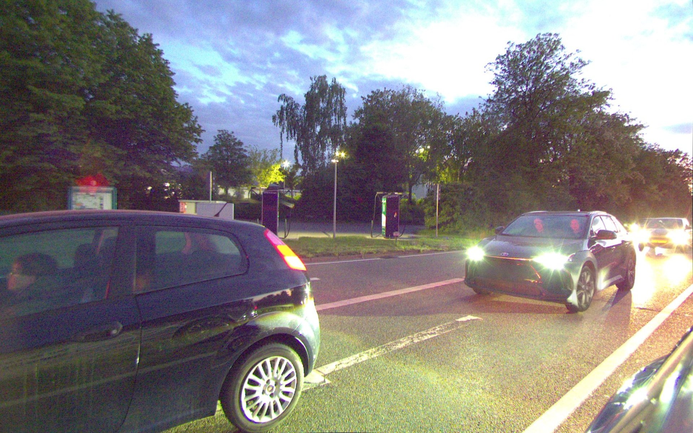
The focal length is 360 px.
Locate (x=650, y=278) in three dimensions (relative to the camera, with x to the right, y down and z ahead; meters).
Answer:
(7.35, 1.51, 8.52)

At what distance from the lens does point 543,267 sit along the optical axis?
17.9 feet

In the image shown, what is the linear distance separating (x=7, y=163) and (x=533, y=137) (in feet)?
116

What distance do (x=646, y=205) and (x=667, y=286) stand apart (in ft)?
222

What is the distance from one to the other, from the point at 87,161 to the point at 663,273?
80.0 feet

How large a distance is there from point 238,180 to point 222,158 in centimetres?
511

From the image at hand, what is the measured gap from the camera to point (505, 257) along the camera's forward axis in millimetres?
5792

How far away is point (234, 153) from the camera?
4733cm

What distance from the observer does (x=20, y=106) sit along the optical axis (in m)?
16.2

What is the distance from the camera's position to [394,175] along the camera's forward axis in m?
36.4

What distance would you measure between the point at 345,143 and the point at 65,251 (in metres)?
31.9

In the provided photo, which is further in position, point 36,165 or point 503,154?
point 503,154

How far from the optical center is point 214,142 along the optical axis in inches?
1830

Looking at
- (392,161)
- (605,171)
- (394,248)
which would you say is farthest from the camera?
(605,171)

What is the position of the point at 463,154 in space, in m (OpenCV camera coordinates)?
(18.19, -8.26, 53.59)

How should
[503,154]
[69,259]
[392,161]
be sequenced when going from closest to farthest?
[69,259] < [503,154] < [392,161]

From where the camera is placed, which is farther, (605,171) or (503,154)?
(605,171)

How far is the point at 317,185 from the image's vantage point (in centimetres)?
3497

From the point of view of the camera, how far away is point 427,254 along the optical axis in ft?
42.3

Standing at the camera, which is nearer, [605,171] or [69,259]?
[69,259]

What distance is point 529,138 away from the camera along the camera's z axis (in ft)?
108

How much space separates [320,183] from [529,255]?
101 ft

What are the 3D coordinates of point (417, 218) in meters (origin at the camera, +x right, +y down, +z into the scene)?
(8.44, 0.69, 39.94)
